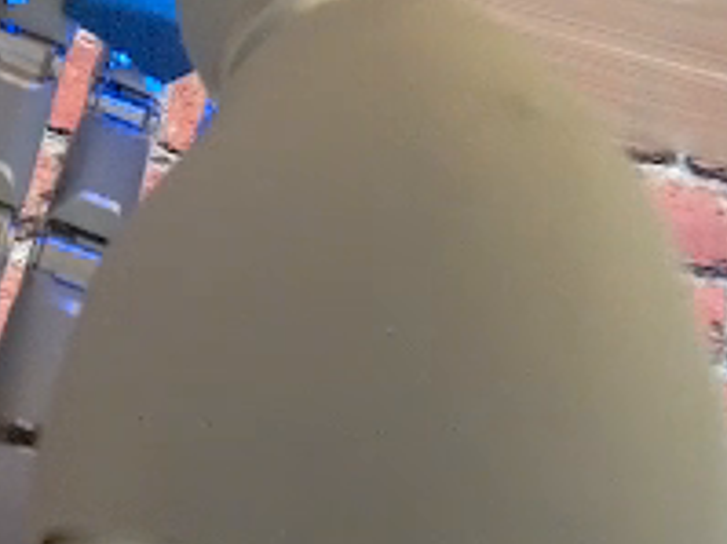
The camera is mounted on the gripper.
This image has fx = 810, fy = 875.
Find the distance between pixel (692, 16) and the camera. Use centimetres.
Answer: ~41.8 centimetres
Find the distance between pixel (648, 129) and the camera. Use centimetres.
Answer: ~66.3 centimetres
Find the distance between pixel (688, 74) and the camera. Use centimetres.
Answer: ~51.0 centimetres
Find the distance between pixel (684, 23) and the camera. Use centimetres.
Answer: ~42.9 centimetres
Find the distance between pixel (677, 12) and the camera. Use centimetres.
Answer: ~41.4 centimetres
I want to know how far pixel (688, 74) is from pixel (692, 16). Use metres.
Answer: ~0.096 metres
